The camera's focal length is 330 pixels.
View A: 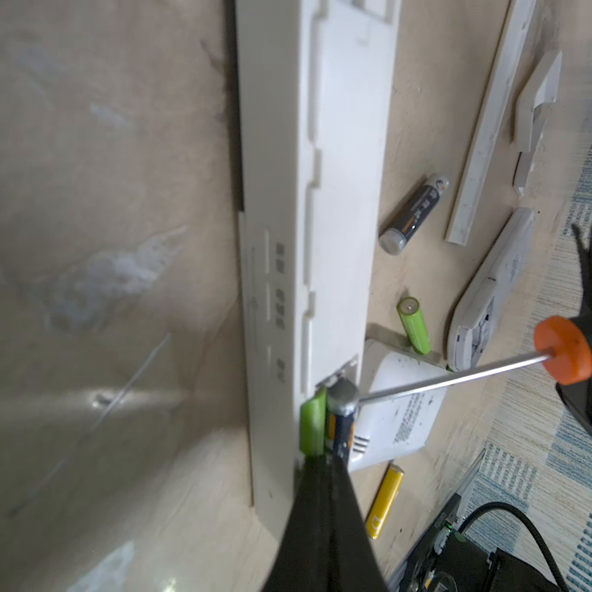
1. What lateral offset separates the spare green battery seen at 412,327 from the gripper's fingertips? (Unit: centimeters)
Right 4.6 centimeters
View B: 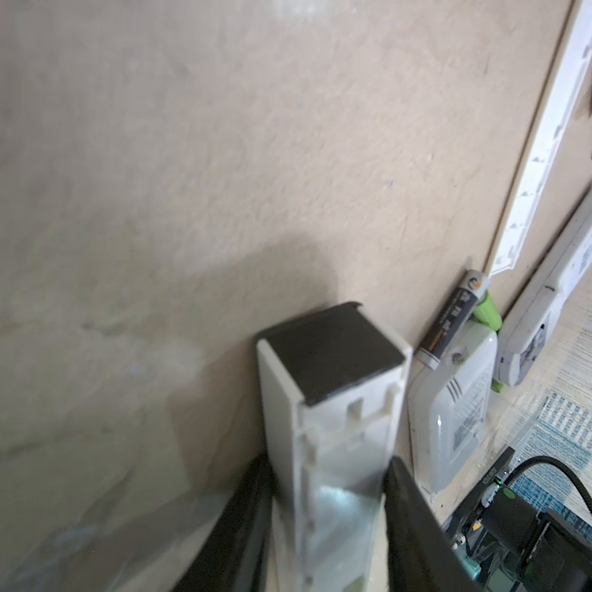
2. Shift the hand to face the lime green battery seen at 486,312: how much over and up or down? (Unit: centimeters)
Right 7.6 centimeters; up 0.9 centimeters
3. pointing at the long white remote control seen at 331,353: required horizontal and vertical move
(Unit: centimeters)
Right 0.2 centimeters; up 4.4 centimeters
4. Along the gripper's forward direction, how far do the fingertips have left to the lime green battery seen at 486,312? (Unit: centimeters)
6.8 centimeters
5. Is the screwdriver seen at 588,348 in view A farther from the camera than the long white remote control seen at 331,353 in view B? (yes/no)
Yes
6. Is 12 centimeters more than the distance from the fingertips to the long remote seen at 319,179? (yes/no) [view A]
Yes
